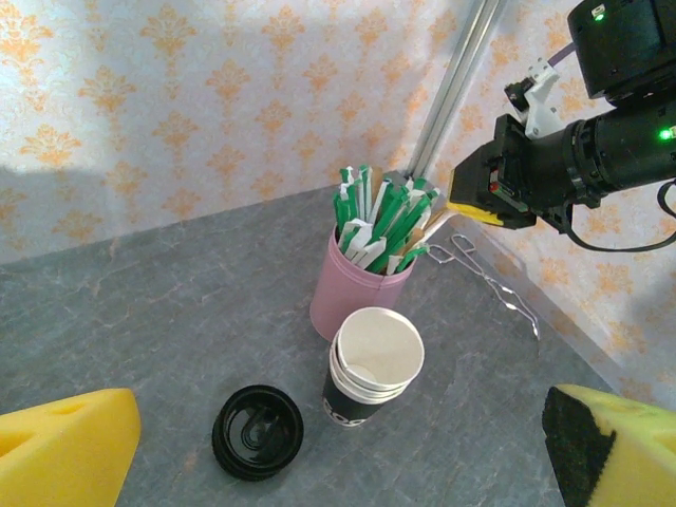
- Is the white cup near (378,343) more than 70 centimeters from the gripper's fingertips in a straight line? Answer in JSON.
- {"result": false}
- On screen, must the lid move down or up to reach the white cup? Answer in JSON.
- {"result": "up"}
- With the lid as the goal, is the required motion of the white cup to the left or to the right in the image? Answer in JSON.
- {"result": "left"}
